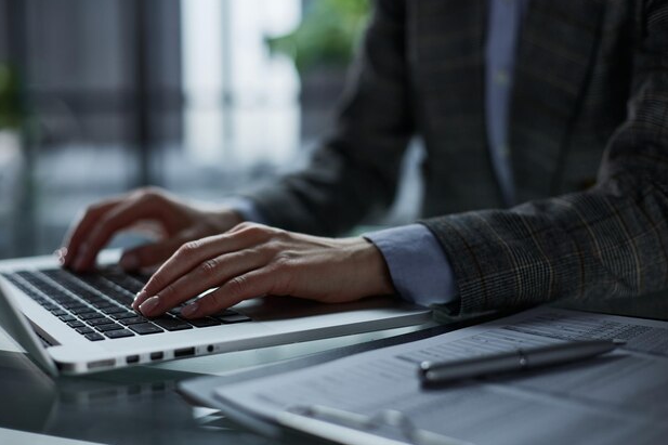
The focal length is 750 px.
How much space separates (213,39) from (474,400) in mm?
5286

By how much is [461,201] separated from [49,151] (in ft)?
13.5

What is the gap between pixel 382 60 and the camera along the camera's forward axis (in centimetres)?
125

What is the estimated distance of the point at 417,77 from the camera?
1193mm

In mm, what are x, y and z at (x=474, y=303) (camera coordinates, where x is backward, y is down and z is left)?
(-638, 69, -119)

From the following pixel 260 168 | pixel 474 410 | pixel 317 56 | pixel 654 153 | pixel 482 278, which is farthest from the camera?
pixel 260 168

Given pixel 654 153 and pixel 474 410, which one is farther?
pixel 654 153

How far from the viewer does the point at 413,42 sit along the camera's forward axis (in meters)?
1.18

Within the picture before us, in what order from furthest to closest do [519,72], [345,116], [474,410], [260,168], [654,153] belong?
[260,168], [345,116], [519,72], [654,153], [474,410]

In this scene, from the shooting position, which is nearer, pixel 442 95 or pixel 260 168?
pixel 442 95

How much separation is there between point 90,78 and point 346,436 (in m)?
6.83

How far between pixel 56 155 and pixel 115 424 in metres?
5.25

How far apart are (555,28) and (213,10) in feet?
15.3

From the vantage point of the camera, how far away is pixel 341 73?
3.29 meters

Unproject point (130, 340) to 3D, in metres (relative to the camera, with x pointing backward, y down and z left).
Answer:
(-0.53, 0.08, 0.14)

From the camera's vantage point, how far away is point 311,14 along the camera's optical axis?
2.99 metres

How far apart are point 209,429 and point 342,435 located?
3.7 inches

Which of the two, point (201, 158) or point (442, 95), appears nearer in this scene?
point (442, 95)

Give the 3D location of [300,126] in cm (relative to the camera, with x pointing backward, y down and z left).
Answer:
(-564, -72, 25)

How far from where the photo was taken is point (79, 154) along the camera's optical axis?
602cm

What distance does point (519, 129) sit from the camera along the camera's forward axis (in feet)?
3.54

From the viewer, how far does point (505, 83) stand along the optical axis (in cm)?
111

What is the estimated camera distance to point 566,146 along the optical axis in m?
1.06
